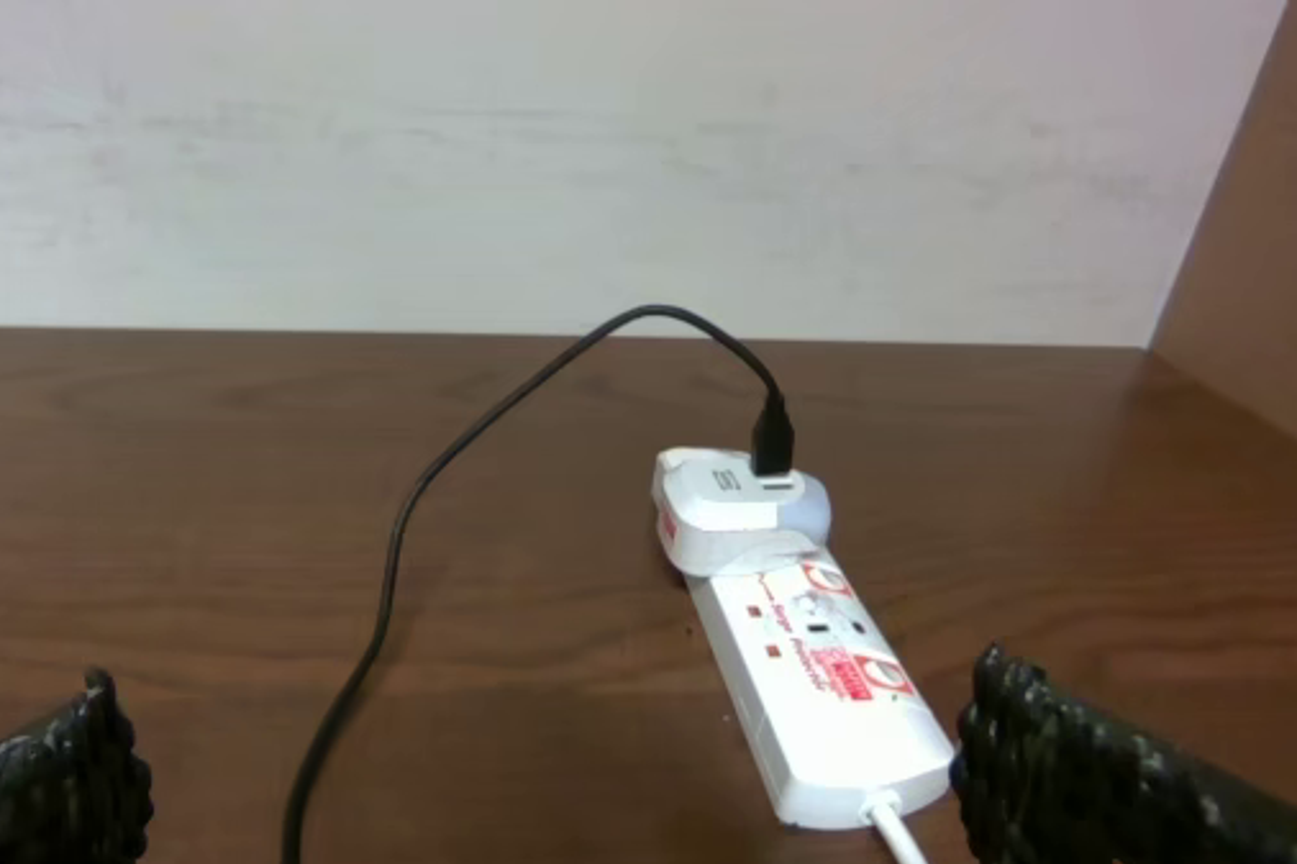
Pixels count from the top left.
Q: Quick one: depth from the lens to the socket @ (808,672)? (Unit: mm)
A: That's 296mm.
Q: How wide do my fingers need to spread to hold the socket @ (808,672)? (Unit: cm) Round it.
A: Looks like 6cm.
